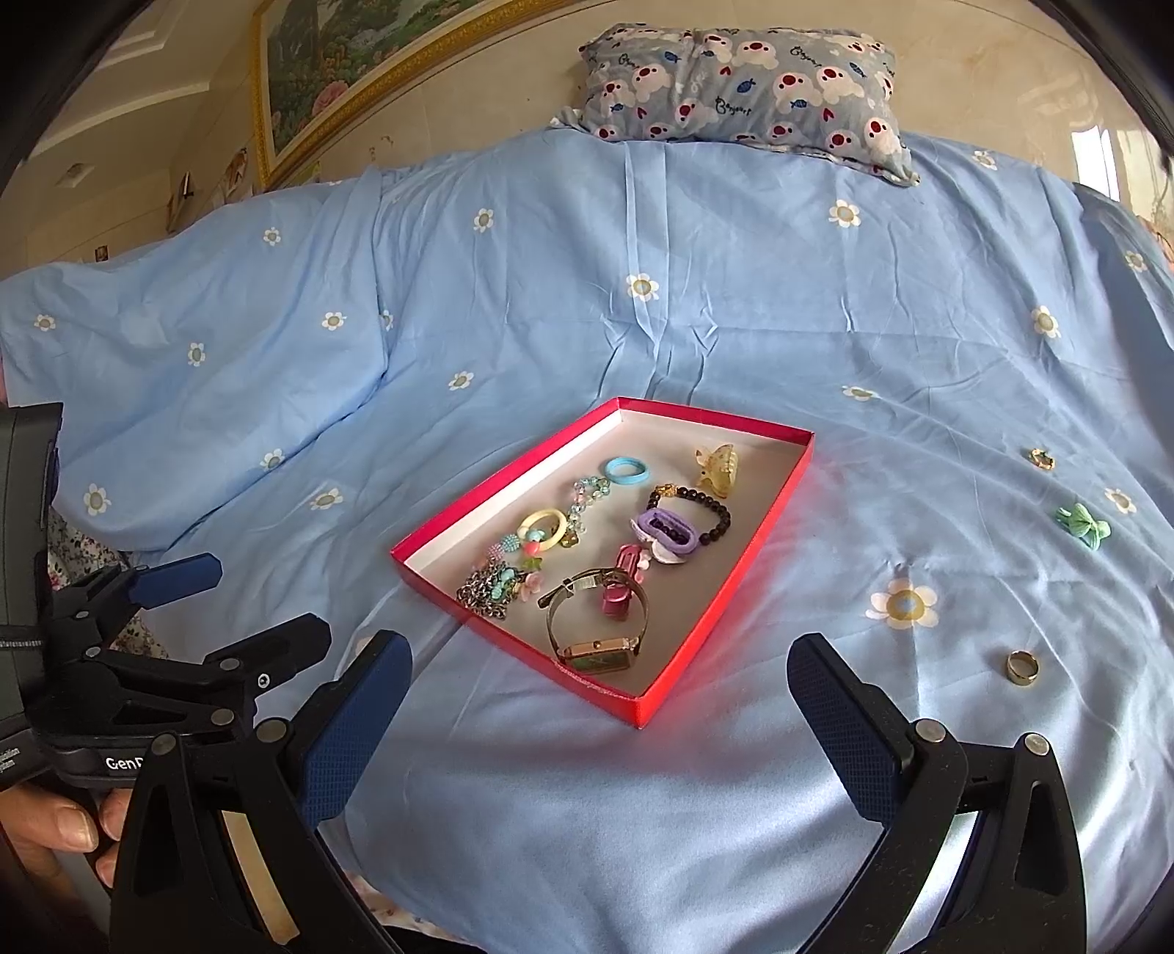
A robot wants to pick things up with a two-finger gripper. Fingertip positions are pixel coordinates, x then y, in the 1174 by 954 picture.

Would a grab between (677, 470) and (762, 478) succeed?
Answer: Yes

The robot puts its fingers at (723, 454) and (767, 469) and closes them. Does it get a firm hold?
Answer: No

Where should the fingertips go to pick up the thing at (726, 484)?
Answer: [[685, 476], [749, 475]]

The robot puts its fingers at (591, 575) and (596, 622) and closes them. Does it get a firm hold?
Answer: Yes

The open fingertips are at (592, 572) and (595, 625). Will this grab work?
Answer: Yes

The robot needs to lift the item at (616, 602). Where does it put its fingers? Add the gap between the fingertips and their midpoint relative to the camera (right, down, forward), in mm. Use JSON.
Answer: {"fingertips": [[530, 608], [663, 598]], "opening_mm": 79, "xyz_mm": [0, 59, 259]}

